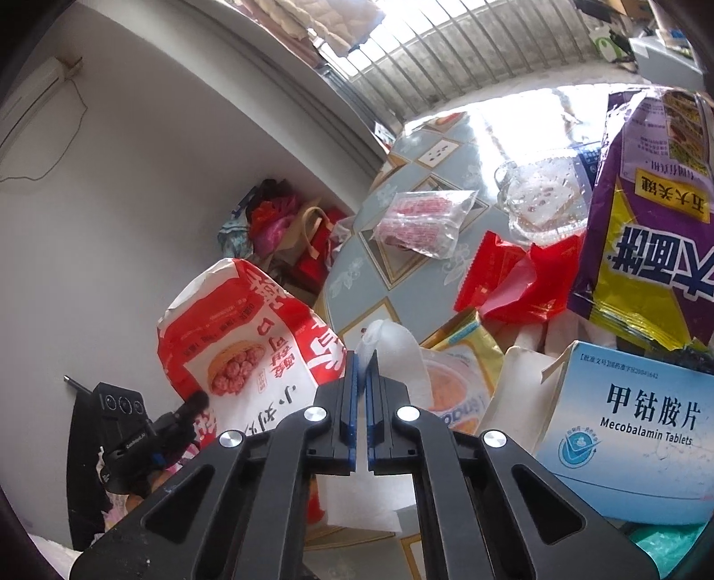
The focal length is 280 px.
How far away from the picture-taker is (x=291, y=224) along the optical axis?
110.6 cm

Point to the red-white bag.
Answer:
(250, 339)

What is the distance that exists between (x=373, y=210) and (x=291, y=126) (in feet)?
2.92

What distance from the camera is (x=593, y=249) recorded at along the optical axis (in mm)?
104

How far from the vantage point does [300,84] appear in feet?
2.98

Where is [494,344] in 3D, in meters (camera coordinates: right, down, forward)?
(0.092, 0.036, 0.178)

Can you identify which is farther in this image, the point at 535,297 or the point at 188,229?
the point at 188,229

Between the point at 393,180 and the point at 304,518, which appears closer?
the point at 304,518

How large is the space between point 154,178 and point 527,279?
1.49 metres

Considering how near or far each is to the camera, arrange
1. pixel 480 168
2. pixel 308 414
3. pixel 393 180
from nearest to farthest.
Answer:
1. pixel 308 414
2. pixel 480 168
3. pixel 393 180

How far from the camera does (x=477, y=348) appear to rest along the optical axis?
185 millimetres

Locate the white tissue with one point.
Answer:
(393, 353)

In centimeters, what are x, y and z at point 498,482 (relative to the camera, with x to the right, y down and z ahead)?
(3.1, 4.5, 4.8)

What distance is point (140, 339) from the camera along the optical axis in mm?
993

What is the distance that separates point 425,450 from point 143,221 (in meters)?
1.46

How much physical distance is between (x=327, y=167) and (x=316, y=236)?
32.1 centimetres

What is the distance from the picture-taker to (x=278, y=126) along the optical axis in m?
0.94

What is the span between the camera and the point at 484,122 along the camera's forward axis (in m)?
0.33

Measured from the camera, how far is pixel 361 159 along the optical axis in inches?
47.58
